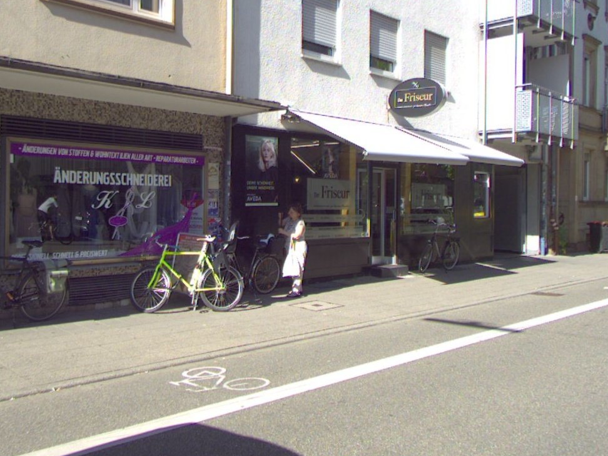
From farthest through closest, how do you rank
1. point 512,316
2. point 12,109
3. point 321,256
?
point 321,256
point 512,316
point 12,109

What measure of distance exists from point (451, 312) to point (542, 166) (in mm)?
12307

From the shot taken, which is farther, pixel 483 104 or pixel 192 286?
pixel 483 104

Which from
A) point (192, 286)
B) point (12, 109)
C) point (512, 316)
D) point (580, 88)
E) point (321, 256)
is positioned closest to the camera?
point (12, 109)

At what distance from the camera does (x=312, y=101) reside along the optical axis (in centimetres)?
1207

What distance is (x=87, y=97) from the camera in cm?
826

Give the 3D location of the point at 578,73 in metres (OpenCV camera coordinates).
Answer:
(9.01, -5.02, 22.67)

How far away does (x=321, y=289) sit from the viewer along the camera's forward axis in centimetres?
1137

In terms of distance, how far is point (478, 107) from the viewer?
17321 millimetres

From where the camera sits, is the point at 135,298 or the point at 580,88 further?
the point at 580,88

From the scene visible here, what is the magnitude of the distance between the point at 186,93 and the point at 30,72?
7.53 ft

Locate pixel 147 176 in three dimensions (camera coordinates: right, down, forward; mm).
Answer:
(-2327, -726, 8990)

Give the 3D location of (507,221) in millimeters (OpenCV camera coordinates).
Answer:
(6366, -221, 21390)

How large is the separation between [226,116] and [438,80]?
7.27m

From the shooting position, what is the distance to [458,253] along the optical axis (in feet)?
51.2

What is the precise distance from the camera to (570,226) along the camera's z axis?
21307 millimetres

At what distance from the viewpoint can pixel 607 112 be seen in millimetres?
24856

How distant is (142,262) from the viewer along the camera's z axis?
29.7 ft

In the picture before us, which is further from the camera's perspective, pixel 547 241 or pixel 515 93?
pixel 547 241

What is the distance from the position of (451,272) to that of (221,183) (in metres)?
6.61

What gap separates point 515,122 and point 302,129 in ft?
24.4

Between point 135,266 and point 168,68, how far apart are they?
299 centimetres

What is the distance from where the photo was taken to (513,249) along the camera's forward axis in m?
21.5
